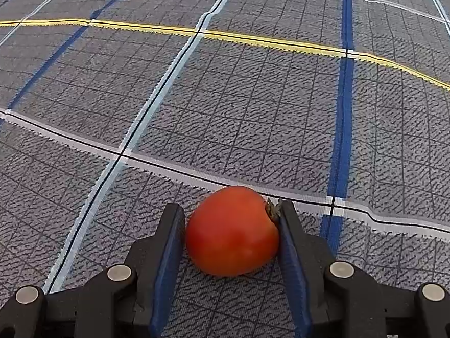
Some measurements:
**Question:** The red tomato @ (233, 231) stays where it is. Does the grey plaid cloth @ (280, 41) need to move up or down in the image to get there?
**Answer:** down

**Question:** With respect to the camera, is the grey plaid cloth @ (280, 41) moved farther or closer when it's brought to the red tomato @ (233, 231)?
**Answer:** closer

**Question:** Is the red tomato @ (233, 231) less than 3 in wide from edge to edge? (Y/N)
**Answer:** Y

